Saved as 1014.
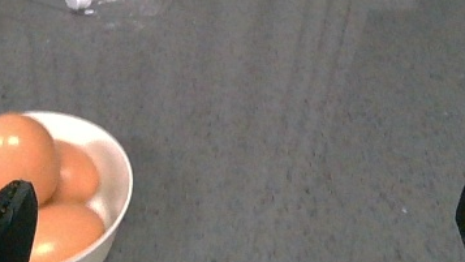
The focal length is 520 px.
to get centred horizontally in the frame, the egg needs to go right.
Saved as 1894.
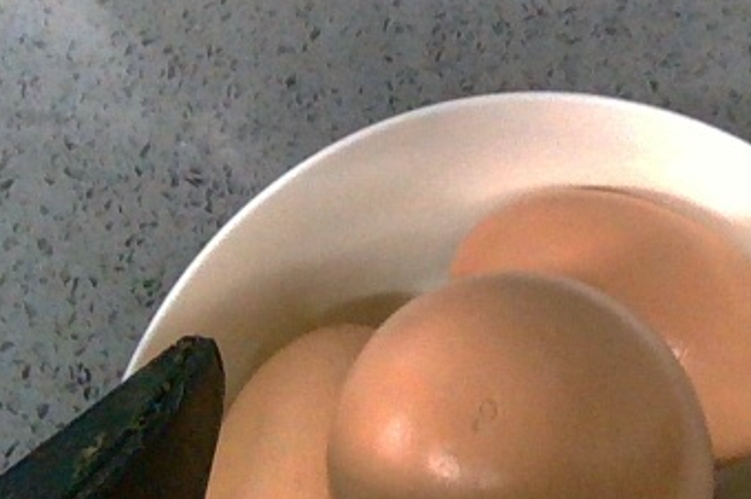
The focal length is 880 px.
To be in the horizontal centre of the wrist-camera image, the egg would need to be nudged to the left.
